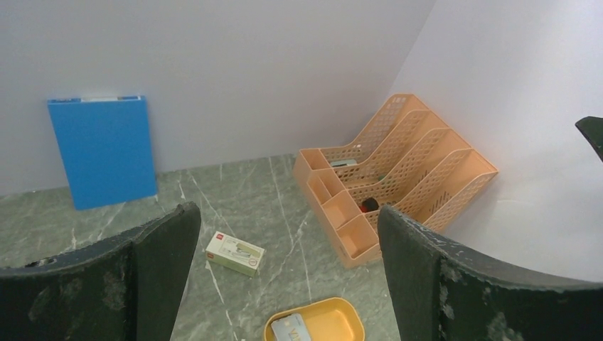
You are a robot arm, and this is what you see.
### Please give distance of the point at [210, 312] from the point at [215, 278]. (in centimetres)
6.9 cm

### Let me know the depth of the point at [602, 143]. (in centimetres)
33.0 cm

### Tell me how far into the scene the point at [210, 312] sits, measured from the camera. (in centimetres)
56.5 cm

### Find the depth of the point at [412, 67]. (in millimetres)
904 mm

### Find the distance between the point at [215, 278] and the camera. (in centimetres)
61.5 cm

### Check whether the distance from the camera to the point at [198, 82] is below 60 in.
yep

